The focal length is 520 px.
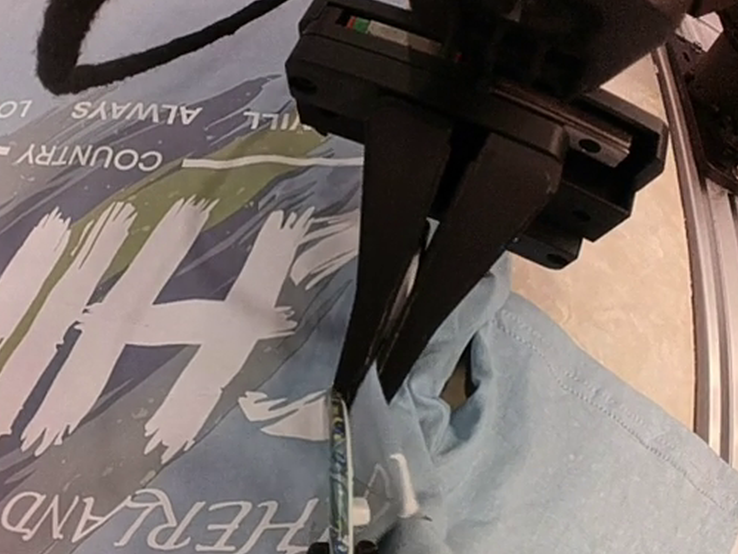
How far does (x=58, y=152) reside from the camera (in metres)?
0.21

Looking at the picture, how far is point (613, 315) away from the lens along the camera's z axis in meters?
0.23

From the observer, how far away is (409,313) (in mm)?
118

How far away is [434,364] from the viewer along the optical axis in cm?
18.5

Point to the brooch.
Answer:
(340, 466)

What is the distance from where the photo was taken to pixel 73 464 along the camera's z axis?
0.468 feet

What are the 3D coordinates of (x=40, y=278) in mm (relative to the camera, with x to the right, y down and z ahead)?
(-129, -1, 177)

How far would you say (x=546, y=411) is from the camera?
194 millimetres

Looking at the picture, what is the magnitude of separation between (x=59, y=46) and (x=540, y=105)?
0.27 m

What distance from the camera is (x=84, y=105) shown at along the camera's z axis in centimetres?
22.4

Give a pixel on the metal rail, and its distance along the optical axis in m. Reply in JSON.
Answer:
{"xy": [731, 393], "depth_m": 0.224}

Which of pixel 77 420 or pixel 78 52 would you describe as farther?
pixel 78 52

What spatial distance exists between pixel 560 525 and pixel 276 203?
16.8 cm

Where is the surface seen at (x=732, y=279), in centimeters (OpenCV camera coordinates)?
(22.2, -0.1, 26.6)

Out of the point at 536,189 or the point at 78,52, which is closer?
the point at 536,189

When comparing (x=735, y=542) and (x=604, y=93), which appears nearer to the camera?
(x=604, y=93)

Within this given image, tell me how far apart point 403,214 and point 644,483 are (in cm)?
16.5

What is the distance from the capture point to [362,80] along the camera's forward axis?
117 mm

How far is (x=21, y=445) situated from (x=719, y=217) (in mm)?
394
